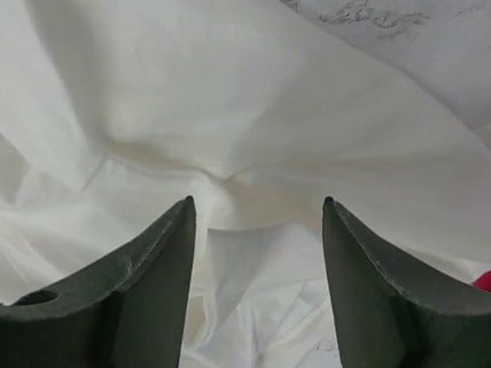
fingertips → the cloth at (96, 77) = 7.9 cm
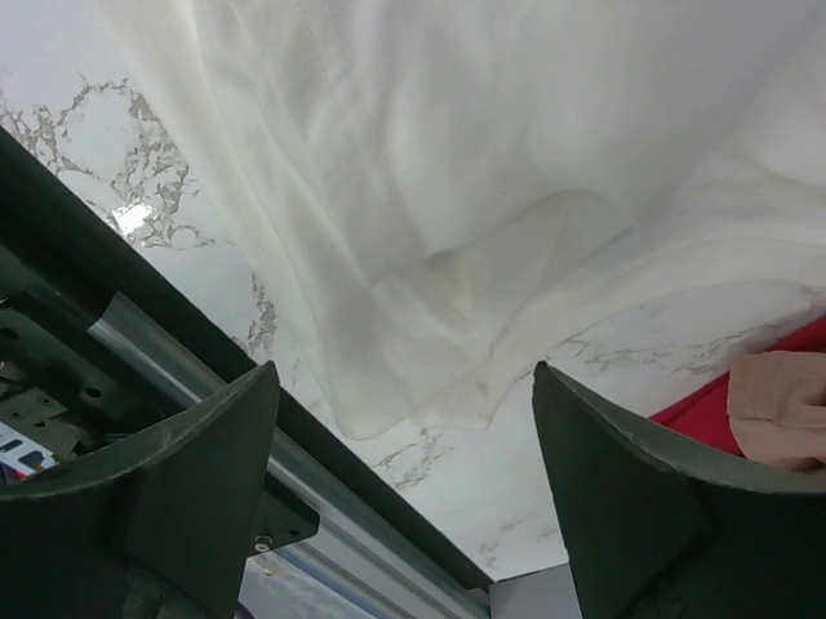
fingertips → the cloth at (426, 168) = 6.5 cm
